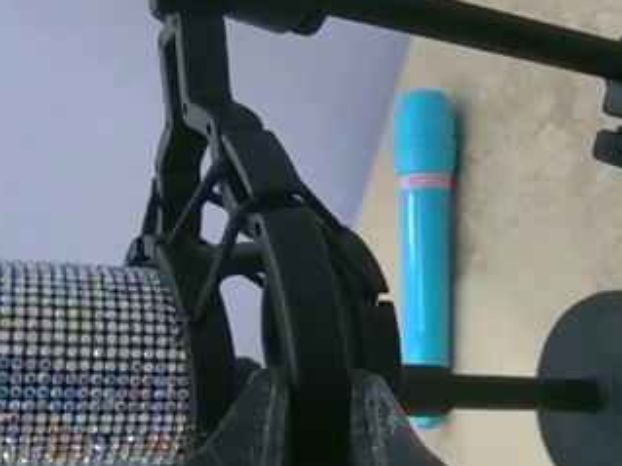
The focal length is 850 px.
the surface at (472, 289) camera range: 23 inches
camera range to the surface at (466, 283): 23 inches
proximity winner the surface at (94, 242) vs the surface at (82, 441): The surface at (82, 441)
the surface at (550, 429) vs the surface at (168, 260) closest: The surface at (168, 260)
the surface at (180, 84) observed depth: 7 inches
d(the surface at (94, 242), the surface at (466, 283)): 14 inches
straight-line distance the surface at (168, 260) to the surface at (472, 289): 17 inches
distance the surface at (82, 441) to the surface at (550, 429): 14 inches
